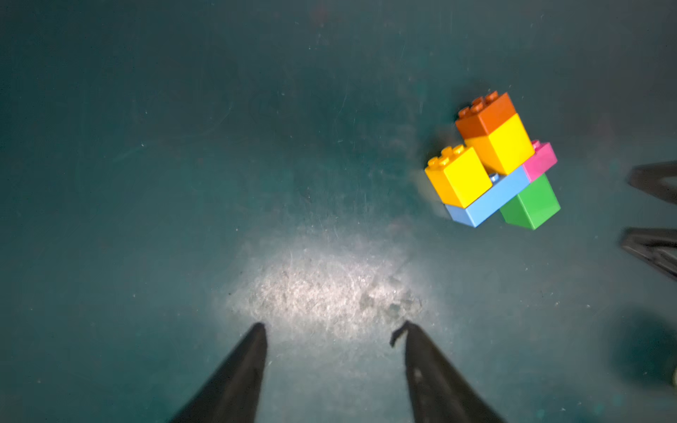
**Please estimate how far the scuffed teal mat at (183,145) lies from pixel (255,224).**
~3.3 inches.

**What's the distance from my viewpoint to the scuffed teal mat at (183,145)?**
~7.7 inches.

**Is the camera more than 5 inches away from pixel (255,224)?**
Yes.

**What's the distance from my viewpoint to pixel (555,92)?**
~9.3 inches.

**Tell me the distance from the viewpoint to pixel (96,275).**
~7.8 inches.

